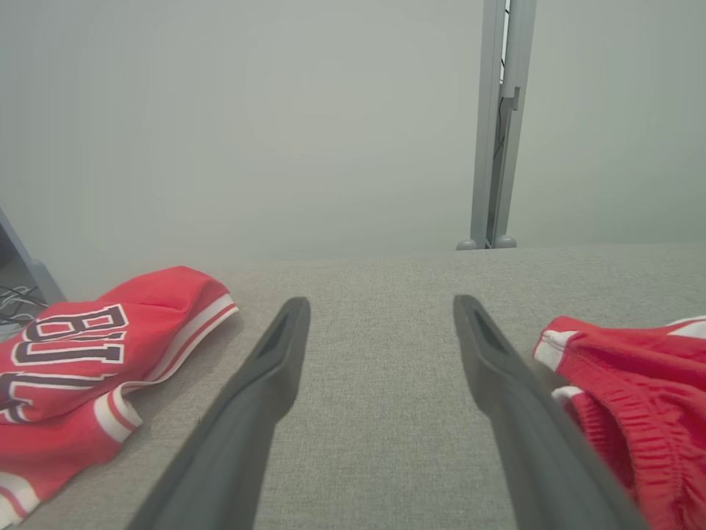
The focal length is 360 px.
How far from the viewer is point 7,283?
1.286m

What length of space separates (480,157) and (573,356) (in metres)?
0.498

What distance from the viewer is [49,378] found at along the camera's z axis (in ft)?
0.670

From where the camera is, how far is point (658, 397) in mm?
141

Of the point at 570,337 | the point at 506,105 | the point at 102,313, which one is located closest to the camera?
the point at 570,337

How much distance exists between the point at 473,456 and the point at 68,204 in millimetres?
881

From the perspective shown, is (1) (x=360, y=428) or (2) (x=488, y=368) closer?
(2) (x=488, y=368)

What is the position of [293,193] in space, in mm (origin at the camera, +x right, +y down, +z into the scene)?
(-109, -130, 689)

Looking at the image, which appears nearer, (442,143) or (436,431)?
(436,431)

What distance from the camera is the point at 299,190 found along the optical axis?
68.3 centimetres

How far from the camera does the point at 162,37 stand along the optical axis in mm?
586

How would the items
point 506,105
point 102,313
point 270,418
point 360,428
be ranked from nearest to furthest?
point 270,418, point 360,428, point 102,313, point 506,105

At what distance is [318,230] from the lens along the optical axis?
721 millimetres

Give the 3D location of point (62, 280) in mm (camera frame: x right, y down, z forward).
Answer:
(-664, 35, 869)

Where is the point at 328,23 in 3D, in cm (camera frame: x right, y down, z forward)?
(-3.5, -35.4, 54.6)

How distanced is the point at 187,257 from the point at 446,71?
609 millimetres

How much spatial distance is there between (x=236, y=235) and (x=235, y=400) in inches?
28.19

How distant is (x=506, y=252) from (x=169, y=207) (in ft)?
2.085

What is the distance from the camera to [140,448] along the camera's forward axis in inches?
8.89

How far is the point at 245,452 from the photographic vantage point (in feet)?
0.207

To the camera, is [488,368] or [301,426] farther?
[301,426]

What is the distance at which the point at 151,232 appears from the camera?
2.527 ft

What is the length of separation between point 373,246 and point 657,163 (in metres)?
0.527
